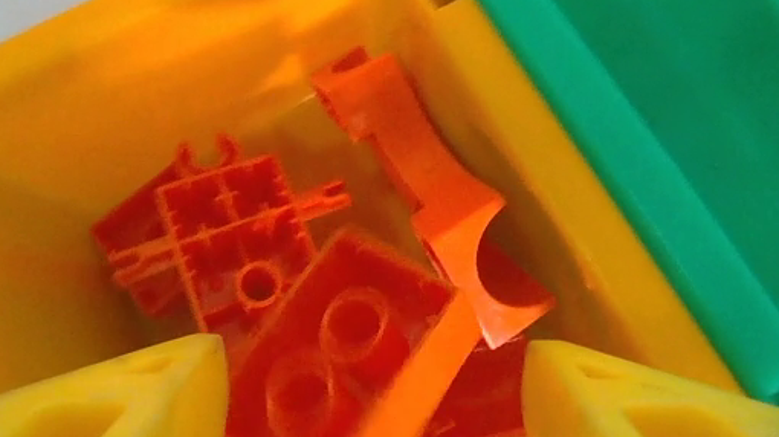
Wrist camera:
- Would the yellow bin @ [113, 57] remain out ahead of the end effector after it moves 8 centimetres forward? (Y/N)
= N
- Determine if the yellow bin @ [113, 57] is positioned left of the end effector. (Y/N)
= Y
